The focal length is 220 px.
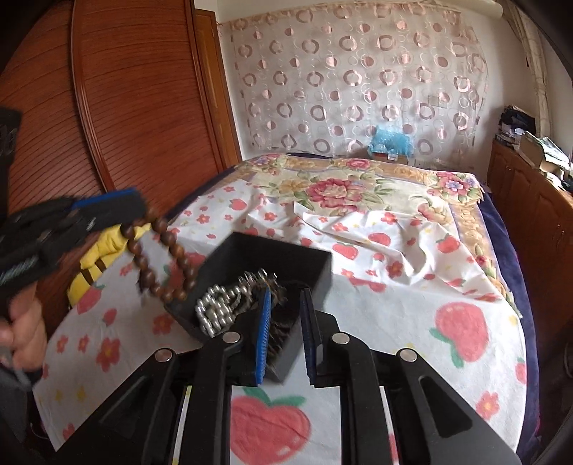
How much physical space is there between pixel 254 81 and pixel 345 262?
197.1 cm

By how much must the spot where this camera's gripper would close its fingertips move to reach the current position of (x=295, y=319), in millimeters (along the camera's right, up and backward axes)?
(8, -43, -85)

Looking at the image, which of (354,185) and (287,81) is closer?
(354,185)

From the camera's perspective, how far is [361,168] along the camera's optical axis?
113.1 cm

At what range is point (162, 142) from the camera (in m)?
0.87

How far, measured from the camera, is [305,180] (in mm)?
1116

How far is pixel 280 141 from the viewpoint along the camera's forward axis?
2.02 meters

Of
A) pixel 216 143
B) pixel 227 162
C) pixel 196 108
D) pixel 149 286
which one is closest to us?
pixel 149 286

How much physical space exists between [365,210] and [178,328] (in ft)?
2.58

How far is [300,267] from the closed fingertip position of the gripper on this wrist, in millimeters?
110

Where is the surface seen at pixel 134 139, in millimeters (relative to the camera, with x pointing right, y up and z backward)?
(-662, 443, -718)

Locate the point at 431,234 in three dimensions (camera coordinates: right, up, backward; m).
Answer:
(0.473, 0.023, -0.605)

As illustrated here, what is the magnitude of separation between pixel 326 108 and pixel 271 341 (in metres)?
1.94

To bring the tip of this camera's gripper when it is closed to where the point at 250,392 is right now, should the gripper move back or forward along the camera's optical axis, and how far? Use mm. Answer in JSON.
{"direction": "forward", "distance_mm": 38}

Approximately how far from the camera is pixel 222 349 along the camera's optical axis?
69 mm

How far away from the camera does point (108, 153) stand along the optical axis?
0.62m

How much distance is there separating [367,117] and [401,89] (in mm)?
421

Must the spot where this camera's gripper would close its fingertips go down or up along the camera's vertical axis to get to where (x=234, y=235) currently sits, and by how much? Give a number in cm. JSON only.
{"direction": "up", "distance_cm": 4.4}

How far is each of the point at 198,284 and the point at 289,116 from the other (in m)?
2.00

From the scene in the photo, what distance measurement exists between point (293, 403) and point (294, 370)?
0.03m

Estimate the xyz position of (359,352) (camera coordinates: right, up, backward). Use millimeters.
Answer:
(26, -39, -67)

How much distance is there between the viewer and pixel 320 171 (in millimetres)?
1175

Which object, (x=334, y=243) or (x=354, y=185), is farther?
(x=354, y=185)

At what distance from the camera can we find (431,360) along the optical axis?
0.16 meters

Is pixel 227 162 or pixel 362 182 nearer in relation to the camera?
pixel 362 182

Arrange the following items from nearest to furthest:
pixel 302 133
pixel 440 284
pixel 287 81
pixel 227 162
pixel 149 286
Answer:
pixel 149 286 < pixel 440 284 < pixel 227 162 < pixel 287 81 < pixel 302 133

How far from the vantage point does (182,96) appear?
880 millimetres
